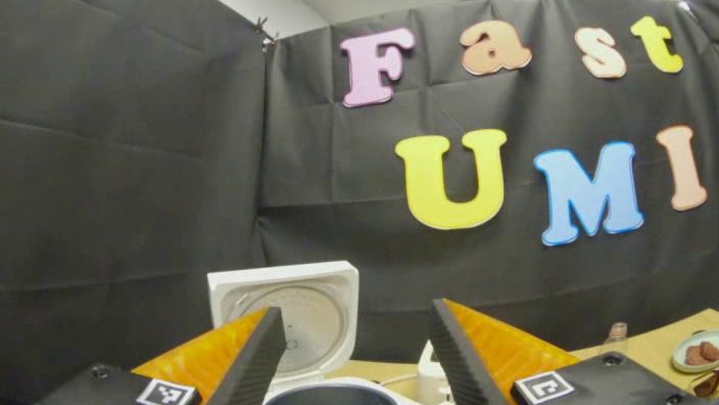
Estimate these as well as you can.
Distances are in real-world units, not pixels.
As the crow flies, point column 222, row 75 to point column 514, row 101 is 105.8 centimetres.
Of the pair point column 571, row 141 and point column 305, row 203, the one farther out is point column 305, row 203.
Straight-line distance, point column 270, row 142 to point column 508, row 275: 102.3 centimetres.
The vector from point column 305, row 203 to point column 257, row 257 has a length of 31.1 centimetres.
Depth-wise, of point column 508, row 275 and point column 257, row 257, the nearer is point column 508, row 275.
The distance from the camera to point column 270, row 142 is 124.9 centimetres.
Between point column 514, row 101 and point column 222, row 75, the greater distance from the camera belongs to point column 222, row 75.
